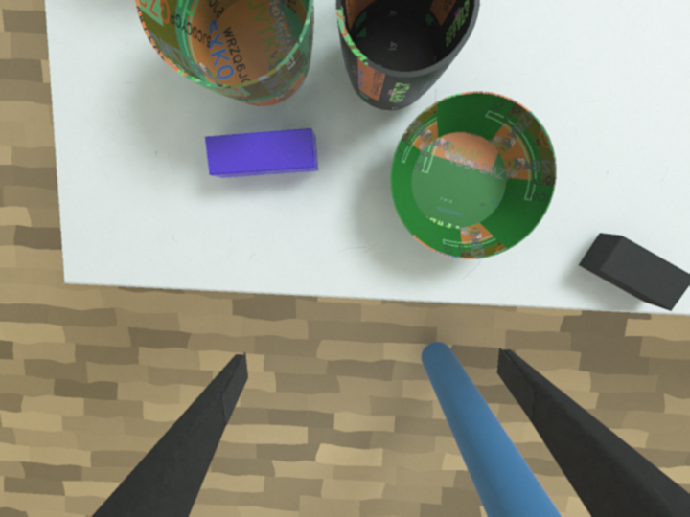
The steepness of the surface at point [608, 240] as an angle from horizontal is 90°.
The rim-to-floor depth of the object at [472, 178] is 3 centimetres.
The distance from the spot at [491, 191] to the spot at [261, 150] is 17 centimetres.
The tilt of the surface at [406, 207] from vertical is 30°.
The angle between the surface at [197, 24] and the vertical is 9°.
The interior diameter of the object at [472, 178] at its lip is 10 centimetres.
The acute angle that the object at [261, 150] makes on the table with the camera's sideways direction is 4°.
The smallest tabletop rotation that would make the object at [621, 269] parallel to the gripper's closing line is 30°.
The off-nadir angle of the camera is 9°.
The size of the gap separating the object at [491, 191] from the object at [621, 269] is 6 centimetres.
